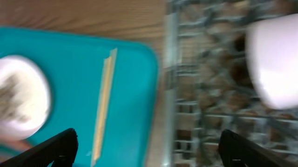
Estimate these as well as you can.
the white dish near [275, 60] horizontal side vs hand ... right
wrist image vertical delta from the tool axis to the white dish near [275, 60] ... 2.9 centimeters up
